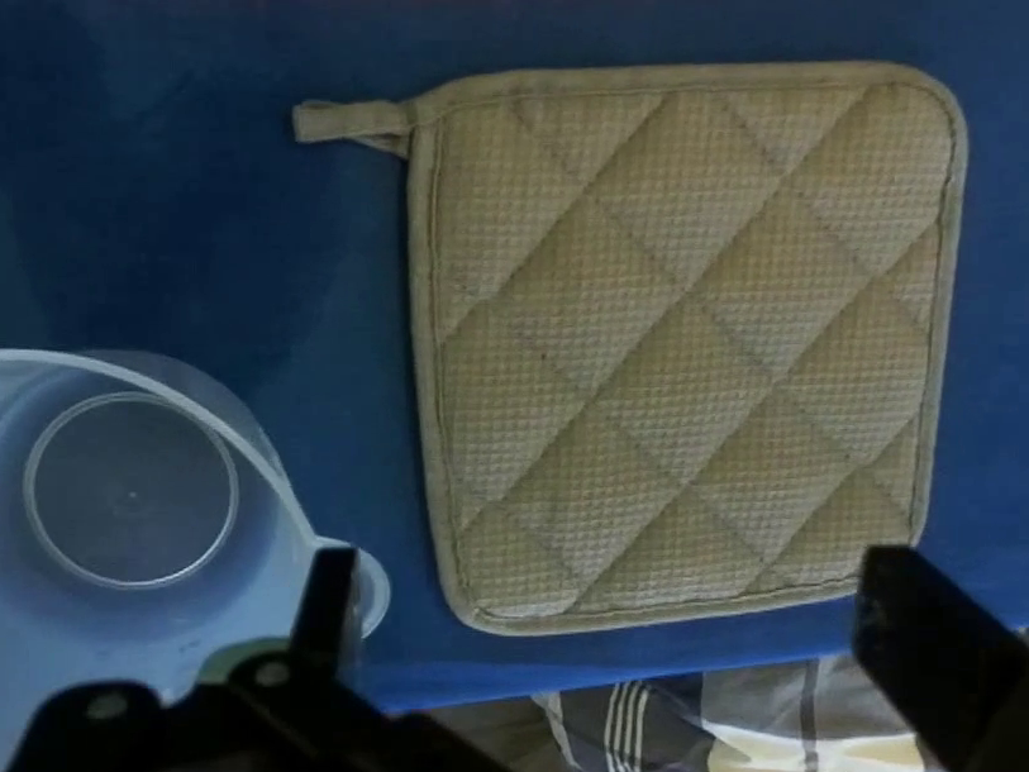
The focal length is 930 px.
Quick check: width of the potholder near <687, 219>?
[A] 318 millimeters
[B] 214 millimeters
[B] 214 millimeters
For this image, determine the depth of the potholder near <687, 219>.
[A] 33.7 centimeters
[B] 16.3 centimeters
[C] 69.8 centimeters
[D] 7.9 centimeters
[A] 33.7 centimeters
